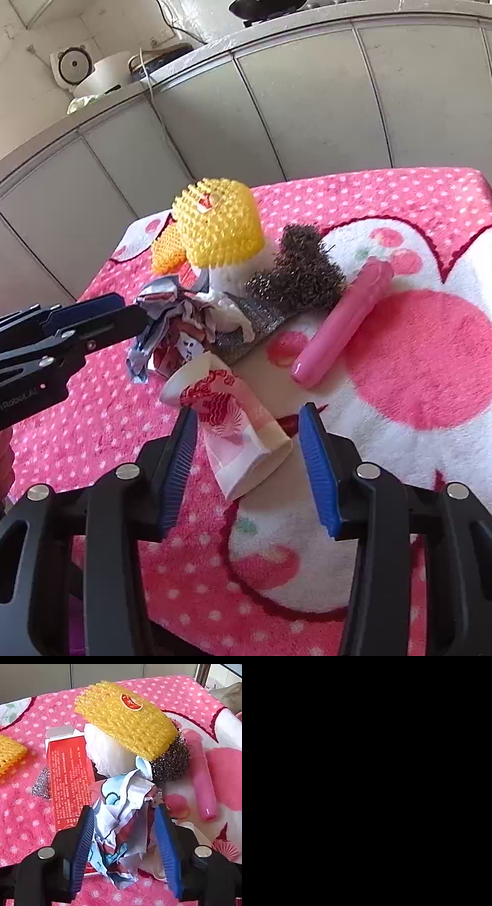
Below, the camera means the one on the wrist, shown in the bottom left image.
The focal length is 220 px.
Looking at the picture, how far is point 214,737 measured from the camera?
301mm

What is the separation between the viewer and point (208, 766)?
0.243 m

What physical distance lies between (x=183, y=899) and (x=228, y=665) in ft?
2.250

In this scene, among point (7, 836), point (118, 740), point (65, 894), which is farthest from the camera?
point (7, 836)

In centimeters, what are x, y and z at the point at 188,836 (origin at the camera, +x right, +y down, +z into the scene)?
(3.0, 2.4, 9.6)

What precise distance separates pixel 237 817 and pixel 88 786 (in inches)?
6.29

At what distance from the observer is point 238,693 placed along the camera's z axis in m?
0.647

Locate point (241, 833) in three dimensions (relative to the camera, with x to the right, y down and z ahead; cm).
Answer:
(12.4, 5.4, 20.5)

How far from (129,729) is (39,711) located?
19.9cm

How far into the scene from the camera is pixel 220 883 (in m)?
0.065

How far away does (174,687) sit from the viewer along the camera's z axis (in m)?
0.368

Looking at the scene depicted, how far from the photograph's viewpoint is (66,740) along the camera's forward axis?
22.5 centimetres

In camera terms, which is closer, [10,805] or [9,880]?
[9,880]

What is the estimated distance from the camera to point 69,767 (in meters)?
0.206

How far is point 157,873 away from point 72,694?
28.2 centimetres

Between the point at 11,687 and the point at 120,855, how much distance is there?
1023 millimetres

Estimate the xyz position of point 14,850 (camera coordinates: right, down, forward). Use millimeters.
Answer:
(-96, 62, 183)

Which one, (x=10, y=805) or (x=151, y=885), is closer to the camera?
(x=151, y=885)

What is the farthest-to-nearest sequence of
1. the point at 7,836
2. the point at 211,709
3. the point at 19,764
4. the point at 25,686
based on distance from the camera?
the point at 25,686 > the point at 211,709 > the point at 19,764 > the point at 7,836

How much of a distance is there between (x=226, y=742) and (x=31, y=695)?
3.146ft

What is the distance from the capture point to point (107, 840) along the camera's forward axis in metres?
0.141

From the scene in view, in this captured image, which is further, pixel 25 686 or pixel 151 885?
pixel 25 686

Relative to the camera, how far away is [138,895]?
0.168 meters
